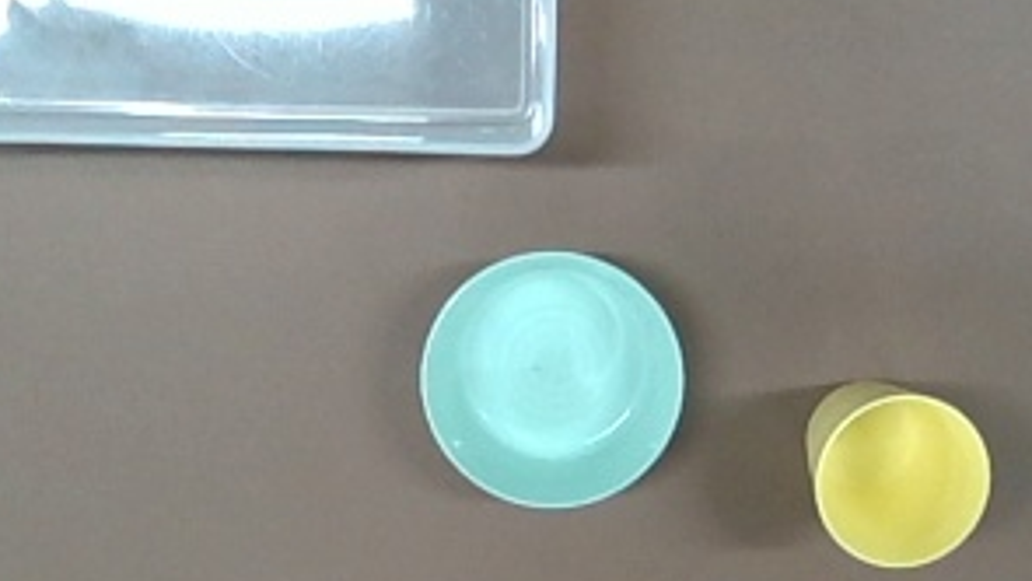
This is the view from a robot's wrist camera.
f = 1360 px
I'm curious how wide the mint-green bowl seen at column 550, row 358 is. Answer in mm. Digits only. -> 122
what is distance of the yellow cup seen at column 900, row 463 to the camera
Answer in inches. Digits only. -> 25.2
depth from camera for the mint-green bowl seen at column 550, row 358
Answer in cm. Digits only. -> 65.7
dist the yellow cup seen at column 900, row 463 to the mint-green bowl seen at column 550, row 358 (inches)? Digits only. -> 6.8
